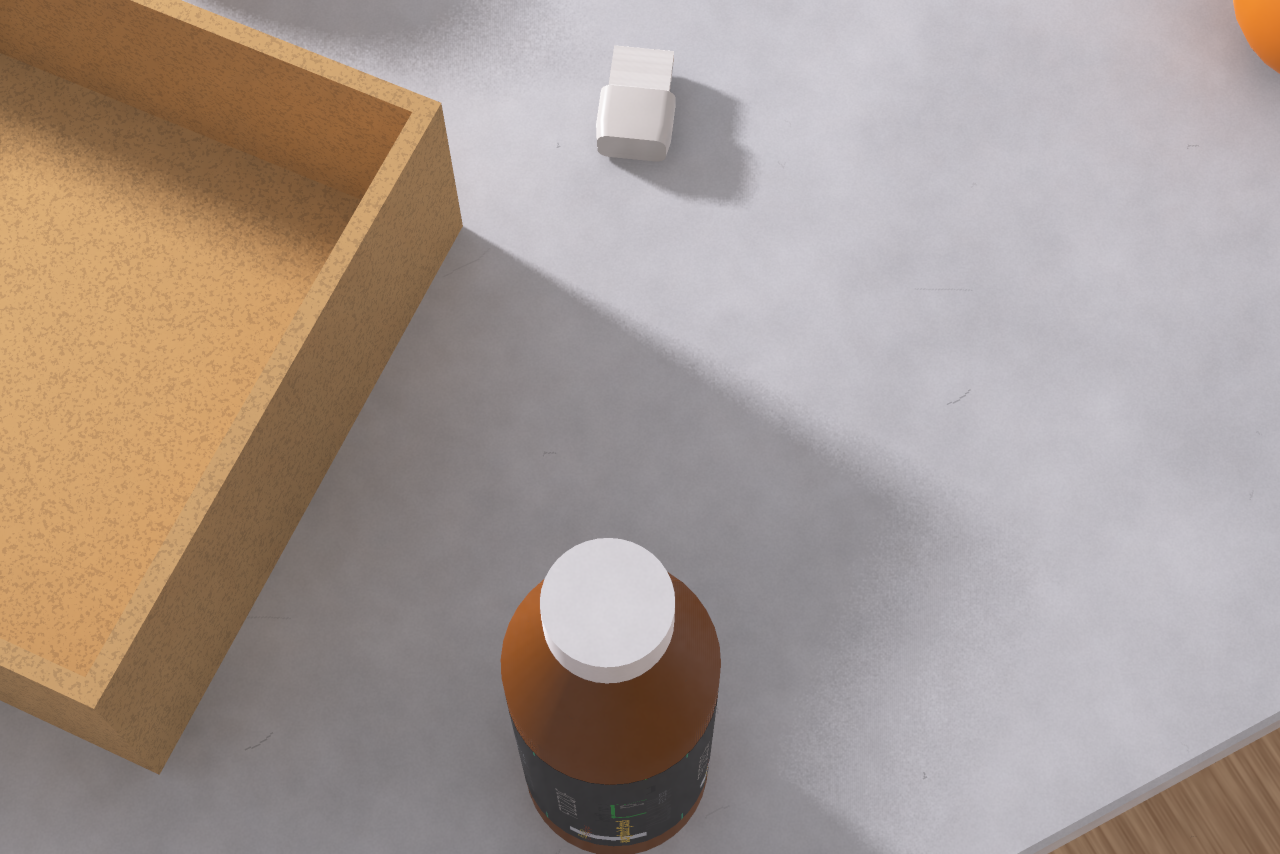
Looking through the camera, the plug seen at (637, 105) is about 652 mm away.
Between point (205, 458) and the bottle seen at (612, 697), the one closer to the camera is the bottle seen at (612, 697).
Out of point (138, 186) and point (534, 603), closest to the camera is point (534, 603).
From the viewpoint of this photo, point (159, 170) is 656 mm away.
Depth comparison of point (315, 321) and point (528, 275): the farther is point (528, 275).
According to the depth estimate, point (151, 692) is 547 mm from the camera.
